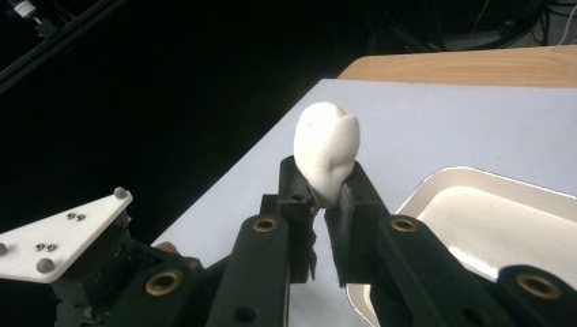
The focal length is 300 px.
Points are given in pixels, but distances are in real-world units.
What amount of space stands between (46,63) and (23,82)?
3.22 inches

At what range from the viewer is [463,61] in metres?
0.409

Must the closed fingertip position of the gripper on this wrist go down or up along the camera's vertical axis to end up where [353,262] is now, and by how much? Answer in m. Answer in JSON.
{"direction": "down", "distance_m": 0.021}

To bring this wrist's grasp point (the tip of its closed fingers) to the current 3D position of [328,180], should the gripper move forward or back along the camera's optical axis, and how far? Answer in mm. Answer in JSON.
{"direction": "back", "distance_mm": 21}

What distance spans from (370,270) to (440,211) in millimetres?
202

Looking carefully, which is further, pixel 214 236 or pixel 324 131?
pixel 214 236

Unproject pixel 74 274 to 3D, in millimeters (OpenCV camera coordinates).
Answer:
(-113, 59, 155)

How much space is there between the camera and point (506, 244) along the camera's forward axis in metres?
0.207

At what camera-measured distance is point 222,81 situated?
1101 mm

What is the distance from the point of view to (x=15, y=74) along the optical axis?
833mm

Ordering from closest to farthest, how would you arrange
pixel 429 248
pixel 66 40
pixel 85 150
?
pixel 429 248
pixel 66 40
pixel 85 150

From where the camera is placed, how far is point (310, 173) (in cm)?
9.3

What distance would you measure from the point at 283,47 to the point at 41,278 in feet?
3.871

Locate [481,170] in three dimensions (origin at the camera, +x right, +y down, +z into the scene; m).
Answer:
(0.156, 0.006, 0.237)

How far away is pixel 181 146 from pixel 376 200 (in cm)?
109.3

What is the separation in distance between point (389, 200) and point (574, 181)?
0.134m

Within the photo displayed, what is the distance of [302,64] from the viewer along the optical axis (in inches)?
49.59

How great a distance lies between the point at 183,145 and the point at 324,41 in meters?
0.743

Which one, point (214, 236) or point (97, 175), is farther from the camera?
point (97, 175)

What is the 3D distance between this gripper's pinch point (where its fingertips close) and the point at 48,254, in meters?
0.140

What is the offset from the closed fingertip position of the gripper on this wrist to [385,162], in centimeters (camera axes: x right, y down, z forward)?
(10.0, -0.7, 21.5)

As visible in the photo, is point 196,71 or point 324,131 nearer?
point 324,131

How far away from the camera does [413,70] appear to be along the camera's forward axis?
461mm

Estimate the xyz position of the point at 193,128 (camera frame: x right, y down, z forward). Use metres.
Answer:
(-0.348, -0.127, 1.094)

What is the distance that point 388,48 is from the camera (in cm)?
142.7

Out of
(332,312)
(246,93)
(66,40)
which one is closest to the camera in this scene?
(332,312)

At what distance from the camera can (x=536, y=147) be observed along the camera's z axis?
246 mm
